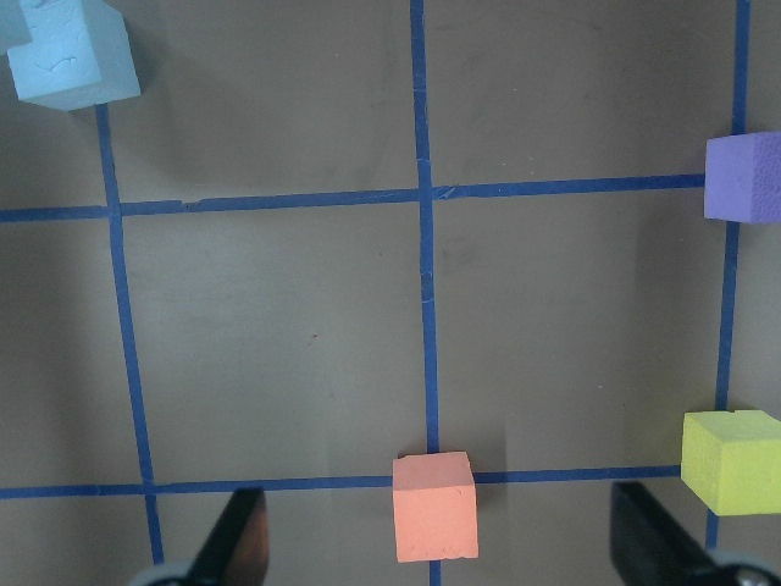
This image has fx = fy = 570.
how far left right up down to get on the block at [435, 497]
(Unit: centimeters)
1.8 to the right, 12.1 down
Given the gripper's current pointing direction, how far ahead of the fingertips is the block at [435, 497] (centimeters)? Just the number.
24.7
